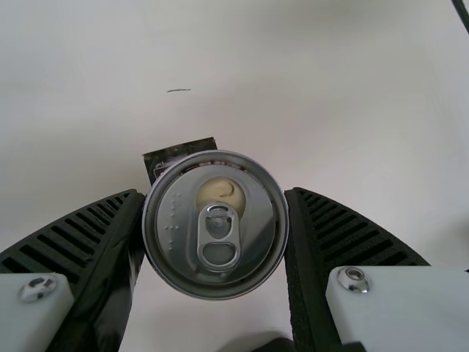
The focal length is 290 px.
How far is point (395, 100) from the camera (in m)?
0.342
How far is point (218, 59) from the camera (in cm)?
30.8
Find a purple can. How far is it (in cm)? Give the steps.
Pixel: (176, 242)
Opposite edges: (215, 150), (215, 299)
Size in the image = 299 − 150 = 149 px
Real size ≈ 5.6 cm
Depth = focal length × real size / size in the image = 290 × 5.6 / 149 = 10.9 cm
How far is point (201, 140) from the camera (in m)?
0.286
